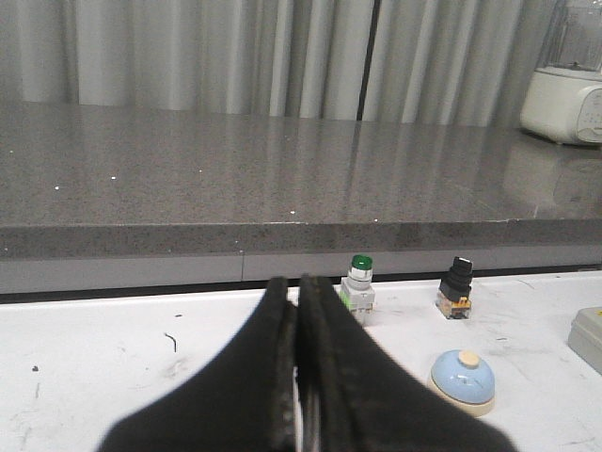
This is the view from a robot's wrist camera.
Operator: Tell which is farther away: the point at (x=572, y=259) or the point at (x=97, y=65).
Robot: point at (x=97, y=65)
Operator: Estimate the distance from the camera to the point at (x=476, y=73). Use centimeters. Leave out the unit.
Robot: 125.7
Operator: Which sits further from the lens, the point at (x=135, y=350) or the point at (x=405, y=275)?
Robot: point at (x=405, y=275)
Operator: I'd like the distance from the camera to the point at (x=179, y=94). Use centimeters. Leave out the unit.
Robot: 108.6
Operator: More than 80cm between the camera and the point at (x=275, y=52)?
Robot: yes
